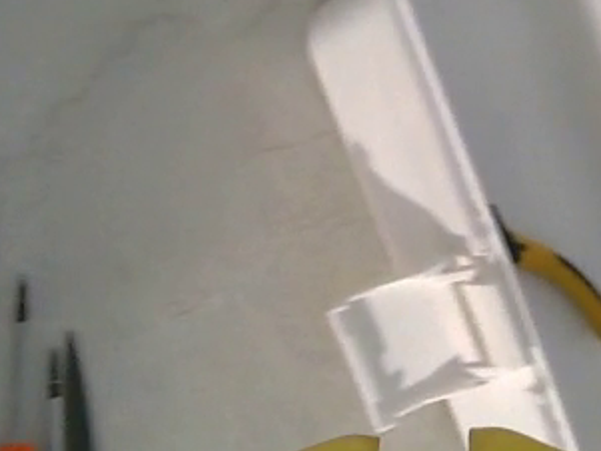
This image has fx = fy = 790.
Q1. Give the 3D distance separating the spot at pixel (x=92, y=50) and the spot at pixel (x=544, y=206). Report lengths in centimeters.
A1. Approx. 21.1 centimeters

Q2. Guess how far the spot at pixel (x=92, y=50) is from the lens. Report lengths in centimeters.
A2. Approx. 27.1 centimeters

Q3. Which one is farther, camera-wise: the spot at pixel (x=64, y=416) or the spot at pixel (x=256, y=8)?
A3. The spot at pixel (x=256, y=8)

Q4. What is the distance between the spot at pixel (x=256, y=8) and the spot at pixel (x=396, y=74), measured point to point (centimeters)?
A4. Approx. 7.1 centimeters

